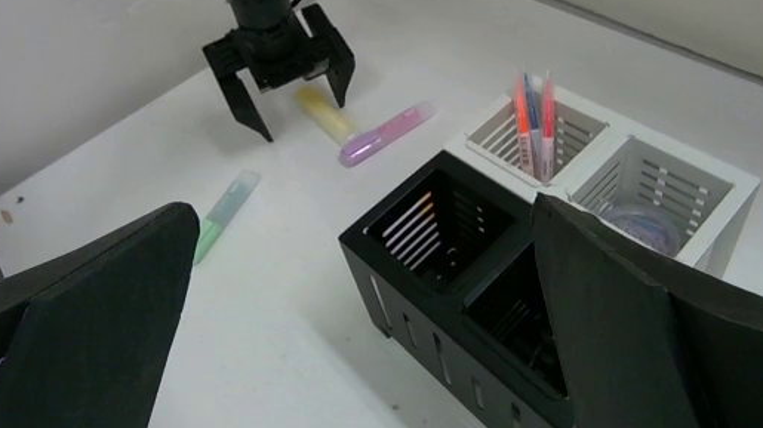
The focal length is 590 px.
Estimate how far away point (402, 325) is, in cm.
41.7
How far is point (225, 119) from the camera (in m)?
0.726
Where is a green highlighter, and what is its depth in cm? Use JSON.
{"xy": [230, 202], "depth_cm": 61.5}
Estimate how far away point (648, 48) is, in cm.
67.6
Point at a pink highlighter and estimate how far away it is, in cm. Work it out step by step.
Location: (366, 145)
Edges: (339, 160), (432, 107)
Span in the image = √((432 − 339)² + (160 − 107)²) = 107 px
Real span ≈ 12.5 cm
Depth = focal length × real span ÷ span in the image = 590 × 12.5 ÷ 107 = 68.9 cm
